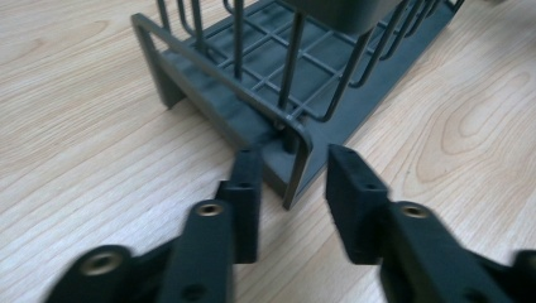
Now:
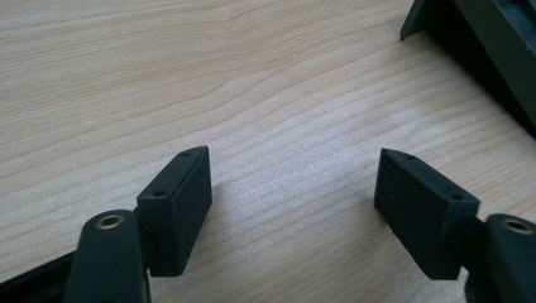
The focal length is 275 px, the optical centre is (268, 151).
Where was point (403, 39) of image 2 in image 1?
[171, 108]
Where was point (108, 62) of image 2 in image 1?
out of view
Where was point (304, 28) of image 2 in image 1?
[69, 112]
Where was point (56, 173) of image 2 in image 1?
out of view
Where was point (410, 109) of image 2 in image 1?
[167, 184]
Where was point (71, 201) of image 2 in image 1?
out of view
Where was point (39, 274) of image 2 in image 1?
on the gripper
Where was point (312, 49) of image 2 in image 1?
[75, 136]
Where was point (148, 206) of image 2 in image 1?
on the gripper
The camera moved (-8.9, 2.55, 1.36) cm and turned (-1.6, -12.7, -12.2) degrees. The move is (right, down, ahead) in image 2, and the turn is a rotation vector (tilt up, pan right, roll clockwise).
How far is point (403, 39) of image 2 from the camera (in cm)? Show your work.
In image 1: (171, 108)
Lens distortion: small
With the camera's turn undone = (171, 108) rotated by (1.6, 12.7, 12.2) degrees = (246, 90)
Parallax in x = 246 - 403 = -157 px
Pixels from centre = 246 - 268 = -22 px
Depth = (focal length * move right - pixels from centre * move ahead) / parallax = (275 * (-8.9) - (-22) * 1.36) / (-157) = (-2447.5 - (-29.92)) / (-157) = -2417.58 / (-157) = 15.4 cm
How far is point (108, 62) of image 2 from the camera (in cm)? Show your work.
In image 1: out of view, so can't triangulate
Estimated depth: about 14.4 cm
